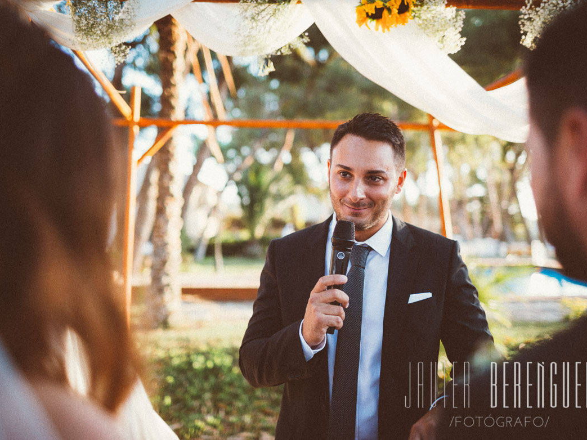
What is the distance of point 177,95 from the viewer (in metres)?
7.17

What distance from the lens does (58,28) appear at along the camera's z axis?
108 inches

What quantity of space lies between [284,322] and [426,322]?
2.56 feet

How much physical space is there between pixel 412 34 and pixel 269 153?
1961cm

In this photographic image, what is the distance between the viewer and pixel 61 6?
10.2 ft

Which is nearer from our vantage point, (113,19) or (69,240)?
(69,240)

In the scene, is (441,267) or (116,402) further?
(441,267)

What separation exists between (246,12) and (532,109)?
2347 mm

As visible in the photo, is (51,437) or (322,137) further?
(322,137)

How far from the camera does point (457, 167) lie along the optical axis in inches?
1143

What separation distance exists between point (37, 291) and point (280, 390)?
17.4 feet

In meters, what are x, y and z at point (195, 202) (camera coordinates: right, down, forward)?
(-8.18, -1.48, 32.13)

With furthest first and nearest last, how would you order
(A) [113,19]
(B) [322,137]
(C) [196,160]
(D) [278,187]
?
(D) [278,187] → (B) [322,137] → (C) [196,160] → (A) [113,19]

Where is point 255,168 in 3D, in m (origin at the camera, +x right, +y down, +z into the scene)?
(-1.86, -2.54, 19.07)

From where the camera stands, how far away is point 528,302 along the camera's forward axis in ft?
40.1

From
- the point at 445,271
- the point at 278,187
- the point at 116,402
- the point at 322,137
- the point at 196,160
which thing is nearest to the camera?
the point at 116,402

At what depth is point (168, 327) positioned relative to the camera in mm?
7537

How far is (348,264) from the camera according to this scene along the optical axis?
184 cm

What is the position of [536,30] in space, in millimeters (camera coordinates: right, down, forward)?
(1518, -1186, 2420)

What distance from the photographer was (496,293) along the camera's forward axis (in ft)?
18.4

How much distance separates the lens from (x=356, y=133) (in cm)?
236

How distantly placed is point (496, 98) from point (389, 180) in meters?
1.44

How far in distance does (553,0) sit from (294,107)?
11.8 meters
